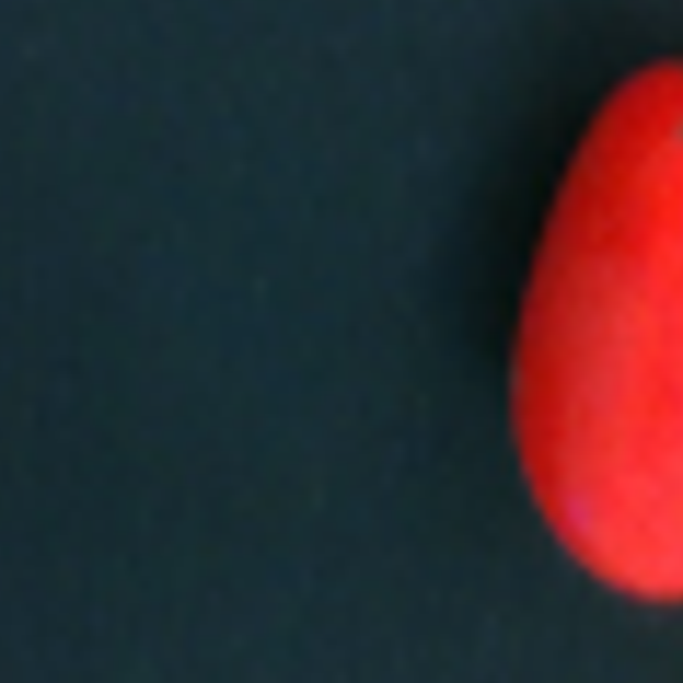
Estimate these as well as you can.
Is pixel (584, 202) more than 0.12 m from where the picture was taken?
yes
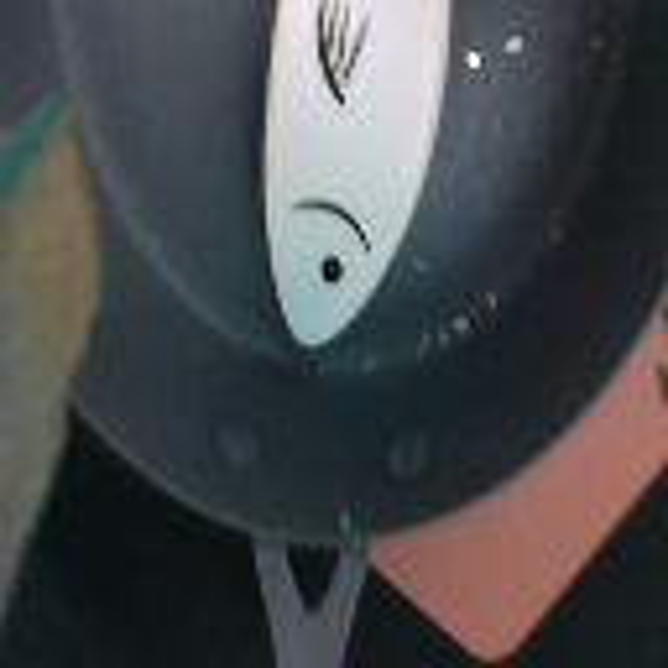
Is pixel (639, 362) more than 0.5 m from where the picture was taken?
no
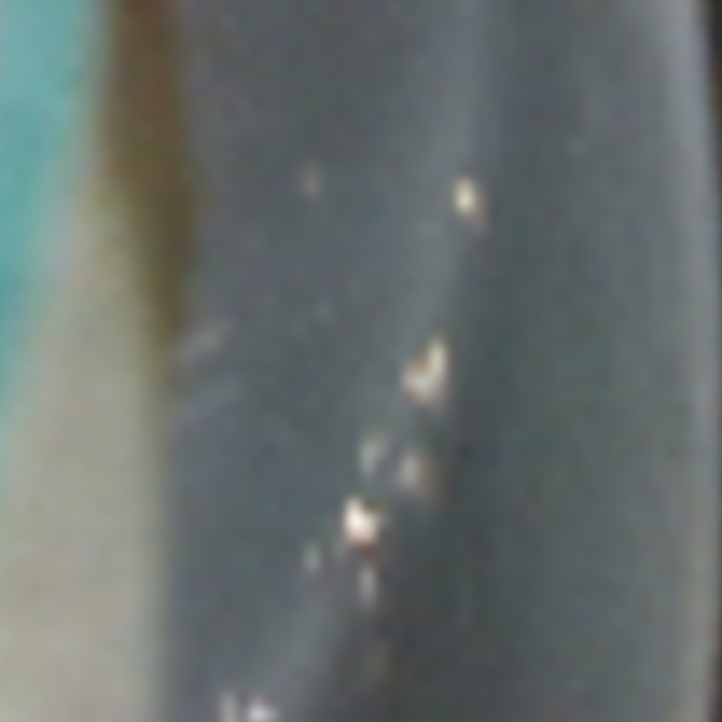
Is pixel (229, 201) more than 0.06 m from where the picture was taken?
yes
